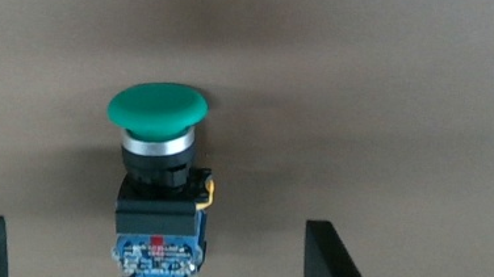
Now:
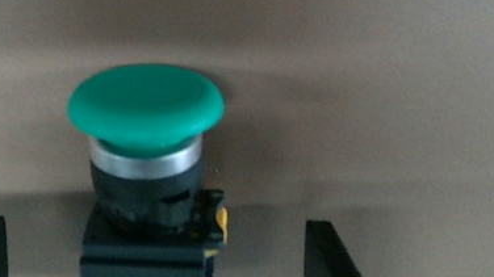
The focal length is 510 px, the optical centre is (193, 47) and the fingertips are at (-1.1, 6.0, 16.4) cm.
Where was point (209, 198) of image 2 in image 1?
[201, 174]
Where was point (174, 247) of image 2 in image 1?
[176, 202]
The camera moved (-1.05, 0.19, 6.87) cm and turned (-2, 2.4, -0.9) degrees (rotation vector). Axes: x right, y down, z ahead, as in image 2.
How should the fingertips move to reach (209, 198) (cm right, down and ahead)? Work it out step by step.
Match in image 1: (201, 174)
Lens distortion: small
Without the rotation = (201, 174) rotated by (2, -2.4, 0.9) degrees = (178, 155)
Parallax in y = 155 − 198 = -43 px
Pixels from centre = 155 − 47 = 108 px
Depth = (focal length × move down − pixels from centre × move ahead) / parallax = (510 × 0.19 − 108 × 6.87) / (-43) = (96.9 − 741.96) / (-43) = -645.06 / (-43) = 15.0 cm
Right of the camera = (x − centre x) × depth / focal length = (209 − 193) × 15.0 / 510 = 0.5 cm
Down from the camera = (y − centre y) × depth / focal length = (198 − 47) × 15.0 / 510 = 4.4 cm
Offset = (right, down, depth) − fingertips = (0.5, 4.4, 15.0) − (-1.1, 6.0, 16.4) = (1.6, -1.6, -1.4) cm
Would the fingertips close on that exact spot? maybe
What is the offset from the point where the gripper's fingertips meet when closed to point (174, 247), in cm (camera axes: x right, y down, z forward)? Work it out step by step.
Match in image 1: (176, 202)
Lens distortion: small
Without the rotation = (176, 202) rotated by (2, -2.4, 0.9) degrees = (153, 183)
Parallax in y = 183 − 247 = -64 px
Pixels from centre = 183 − 47 = 136 px
Depth = (focal length × move down − pixels from centre × move ahead) / parallax = (510 × 0.19 − 136 × 6.87) / (-64) = (96.9 − 934.32) / (-64) = -837.42 / (-64) = 13.1 cm
Right of the camera = (x − centre x) × depth / focal length = (174 − 193) × 13.1 / 510 = -0.5 cm
Down from the camera = (y − centre y) × depth / focal length = (247 − 47) × 13.1 / 510 = 5.1 cm
Offset = (right, down, depth) − fingertips = (-0.5, 5.1, 13.1) − (-1.1, 6.0, 16.4) = (0.6, -0.9, -3.3) cm
Would the fingertips close on that exact spot? maybe
